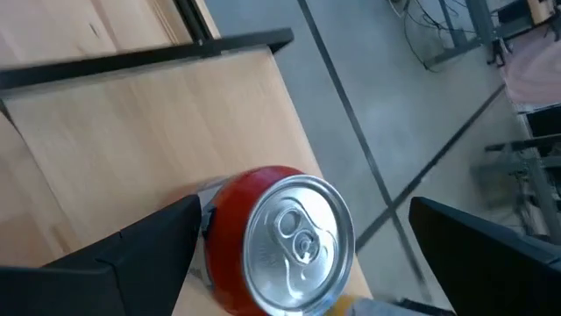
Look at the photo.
[request] Q: fingertip offset to the red can at pixel [294, 241] in gripper frame?
[reply] left by 8 mm, down by 9 mm, back by 10 mm
